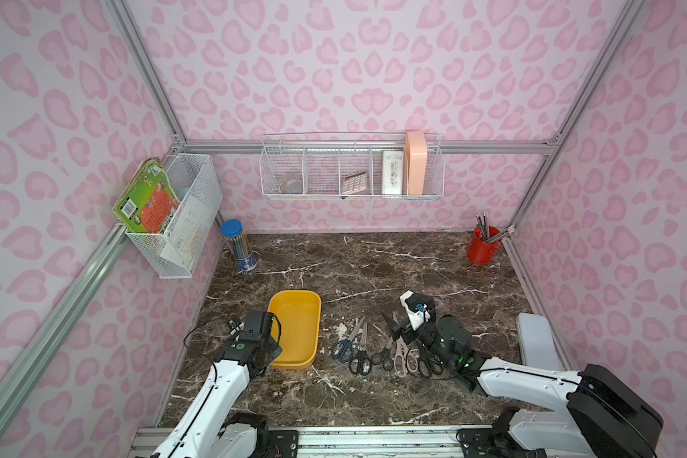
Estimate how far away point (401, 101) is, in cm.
89.0
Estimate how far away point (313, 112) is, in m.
0.914
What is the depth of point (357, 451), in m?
0.747
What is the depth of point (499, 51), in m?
0.795
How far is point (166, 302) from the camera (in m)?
0.913
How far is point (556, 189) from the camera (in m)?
1.010
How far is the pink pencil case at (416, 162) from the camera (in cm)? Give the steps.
True span ~ 18.6 cm
Opposite edges: (416, 130), (416, 195)
Span in pixels = 195 - 130 = 65 px
Focal length ~ 300 px
Depth = focal length * true span / span in pixels = 300 * 18.6 / 65 = 85.8 cm
